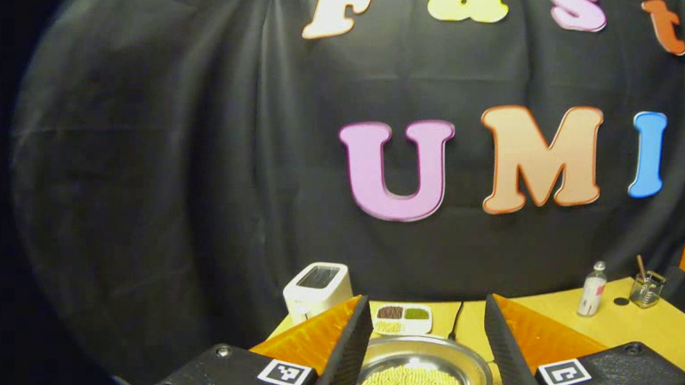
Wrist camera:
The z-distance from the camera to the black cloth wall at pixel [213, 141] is 746 mm.
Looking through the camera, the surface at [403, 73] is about 666 mm away.
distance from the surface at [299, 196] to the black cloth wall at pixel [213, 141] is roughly 316 mm
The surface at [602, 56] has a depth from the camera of 429 mm.
